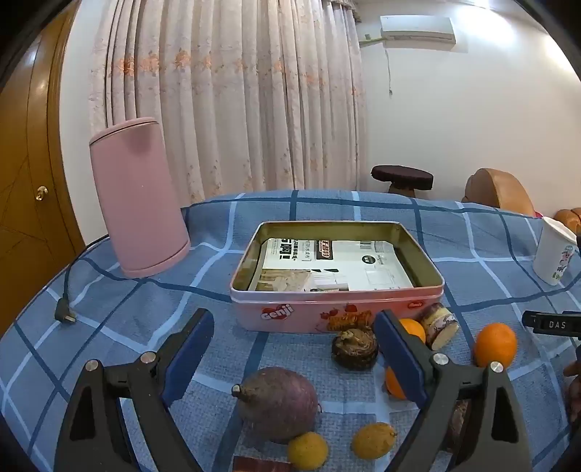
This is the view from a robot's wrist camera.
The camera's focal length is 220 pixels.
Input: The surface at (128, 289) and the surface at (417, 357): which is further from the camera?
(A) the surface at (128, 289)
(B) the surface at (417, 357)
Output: (A)
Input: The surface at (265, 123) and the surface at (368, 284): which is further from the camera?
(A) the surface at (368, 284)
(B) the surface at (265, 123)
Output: (B)
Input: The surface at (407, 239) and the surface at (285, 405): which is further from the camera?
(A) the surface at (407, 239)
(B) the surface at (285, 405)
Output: (A)
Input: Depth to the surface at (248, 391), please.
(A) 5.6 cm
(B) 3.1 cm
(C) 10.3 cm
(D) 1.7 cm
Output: (C)
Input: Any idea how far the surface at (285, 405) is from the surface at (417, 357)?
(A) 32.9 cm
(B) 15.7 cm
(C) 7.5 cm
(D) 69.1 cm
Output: (C)
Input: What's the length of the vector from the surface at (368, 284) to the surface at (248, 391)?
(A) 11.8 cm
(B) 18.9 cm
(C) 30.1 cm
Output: (B)
